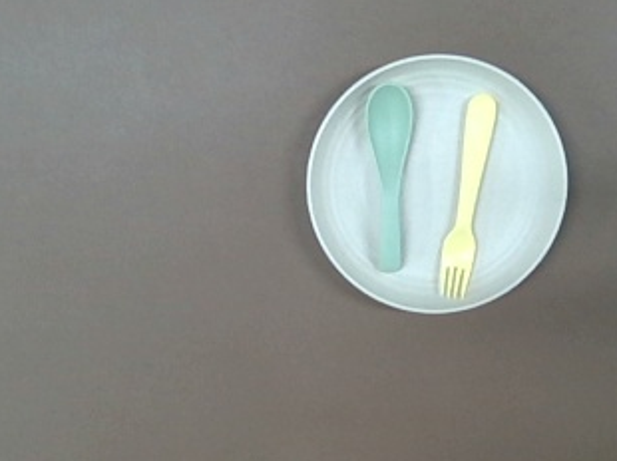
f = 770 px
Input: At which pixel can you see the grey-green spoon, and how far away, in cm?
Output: (387,171), 60.1cm
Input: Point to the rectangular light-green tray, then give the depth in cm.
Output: not in this picture
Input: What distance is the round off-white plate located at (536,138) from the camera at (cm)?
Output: 59.4
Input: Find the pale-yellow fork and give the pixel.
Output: (466,191)
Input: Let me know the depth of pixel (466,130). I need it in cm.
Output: 59.8
